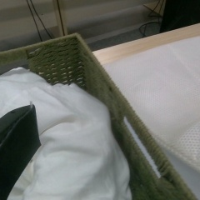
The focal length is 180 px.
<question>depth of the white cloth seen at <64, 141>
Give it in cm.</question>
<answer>The white cloth seen at <64, 141> sits about 19.7cm away.</answer>
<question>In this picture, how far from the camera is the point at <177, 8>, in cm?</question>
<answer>It's about 125.7cm away.</answer>
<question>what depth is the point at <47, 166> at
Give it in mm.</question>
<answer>Roughly 184mm.</answer>
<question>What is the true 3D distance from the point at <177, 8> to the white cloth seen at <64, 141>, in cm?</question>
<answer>Somewhere around 139.5cm.</answer>
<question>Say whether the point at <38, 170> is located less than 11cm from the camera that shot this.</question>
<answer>Nope</answer>
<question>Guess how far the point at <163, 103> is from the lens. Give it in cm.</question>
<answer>33.1cm, roughly.</answer>
